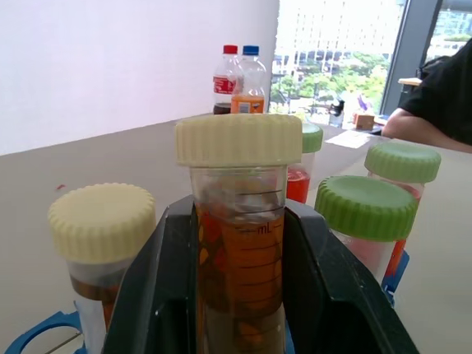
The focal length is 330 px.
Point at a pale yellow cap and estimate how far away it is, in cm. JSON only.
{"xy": [102, 224], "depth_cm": 10.0}
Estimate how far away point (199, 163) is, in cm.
8.0
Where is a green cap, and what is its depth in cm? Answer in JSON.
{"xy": [363, 207], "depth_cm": 10.8}
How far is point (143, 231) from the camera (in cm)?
10.4
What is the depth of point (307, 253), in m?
0.07
